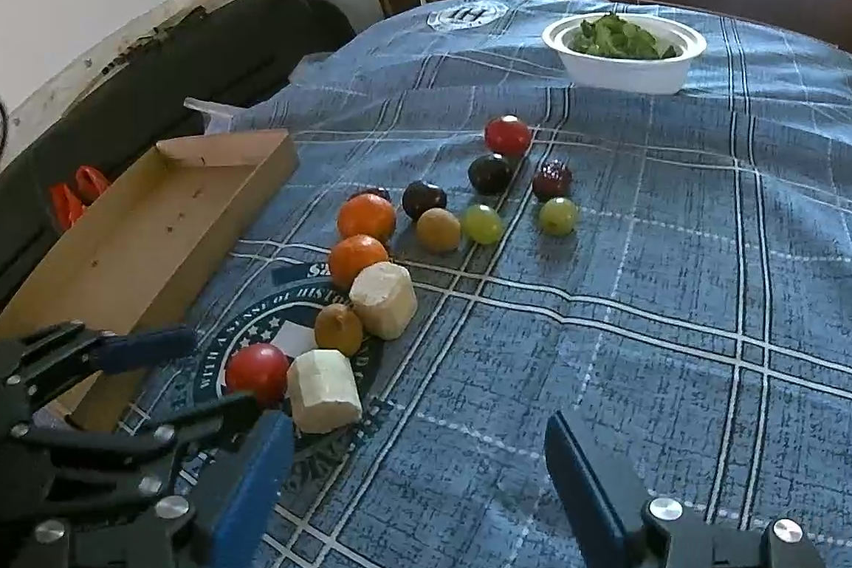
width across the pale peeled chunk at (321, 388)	0.031 m
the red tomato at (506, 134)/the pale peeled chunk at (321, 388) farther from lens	the red tomato
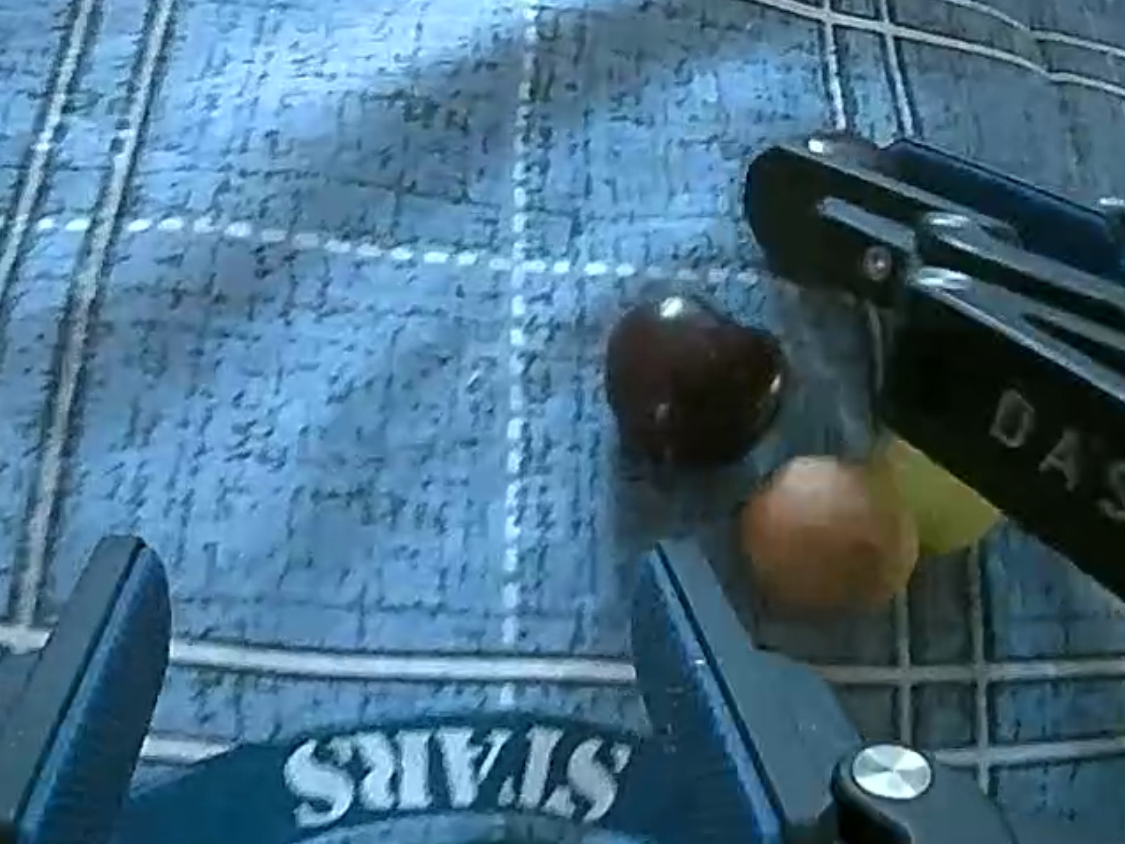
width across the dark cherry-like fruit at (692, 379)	0.028 m
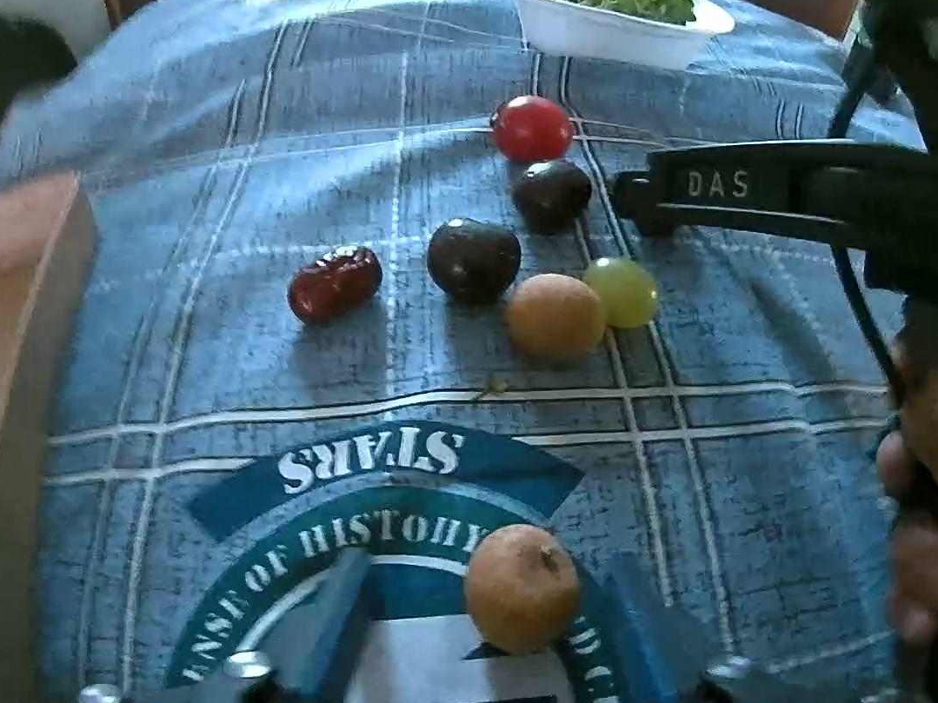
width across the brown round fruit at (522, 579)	0.024 m
